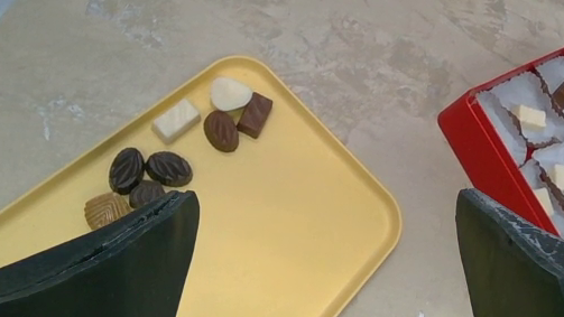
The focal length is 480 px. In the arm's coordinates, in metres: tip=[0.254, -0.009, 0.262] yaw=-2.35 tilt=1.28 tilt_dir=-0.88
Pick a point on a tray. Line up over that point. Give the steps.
Tray: at (302, 221)
Spot straight below the gripper: (236, 284)
Gap right in the picture ≈ 0.048 m
Gap up in the picture ≈ 0.052 m
Picture right, in the arm's axes = (cos(yaw), sin(yaw)) = (cos(-2.35), sin(-2.35)) = (-0.703, -0.711)
Picture up, in the arm's axes = (-sin(yaw), cos(yaw)) = (0.711, -0.703)
Move = gap right × picture right + gap up × picture up = 0.048 × (-0.703, -0.711) + 0.052 × (0.711, -0.703) = (0.003, -0.071) m
Target = tip + move = (0.254, -0.009) + (0.003, -0.071) = (0.257, -0.080) m
Length of the move = √(0.003² + (-0.071)²) = 0.071 m
Already lined up (within 0.02 m)? 0.071 ≥ 0.02, so no
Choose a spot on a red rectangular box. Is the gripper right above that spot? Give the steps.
Red rectangular box: at (473, 139)
Spot straight below the gripper: (236, 284)
Gap right in the picture ≈ 0.198 m
Gap up in the picture ≈ 0.131 m
Picture right, in the arm's axes = (cos(yaw), sin(yaw)) = (cos(-2.35), sin(-2.35)) = (-0.703, -0.711)
Picture up, in the arm's axes = (-sin(yaw), cos(yaw)) = (0.711, -0.703)
Move = gap right × picture right + gap up × picture up = 0.198 × (-0.703, -0.711) + 0.131 × (0.711, -0.703) = (-0.046, -0.233) m
Target = tip + move = (0.254, -0.009) + (-0.046, -0.233) = (0.208, -0.242) m
Length of the move = √((-0.046)² + (-0.233)²) = 0.237 m
Lined up (within 0.02 m)? 0.237 ≥ 0.02, so no
